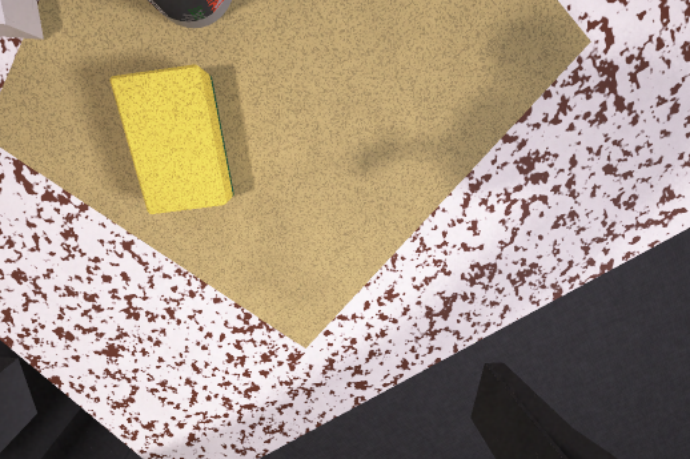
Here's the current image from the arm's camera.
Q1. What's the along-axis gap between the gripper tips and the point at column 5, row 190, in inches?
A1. 8.9 in along the approach axis.

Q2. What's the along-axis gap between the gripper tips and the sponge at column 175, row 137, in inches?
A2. 7.4 in along the approach axis.

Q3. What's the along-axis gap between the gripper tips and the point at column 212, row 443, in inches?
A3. 8.9 in along the approach axis.

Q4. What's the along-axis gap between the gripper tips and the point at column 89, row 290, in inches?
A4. 8.9 in along the approach axis.

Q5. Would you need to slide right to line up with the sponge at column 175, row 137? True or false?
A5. False.

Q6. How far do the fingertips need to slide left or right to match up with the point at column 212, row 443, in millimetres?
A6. Around 89 mm to the left.

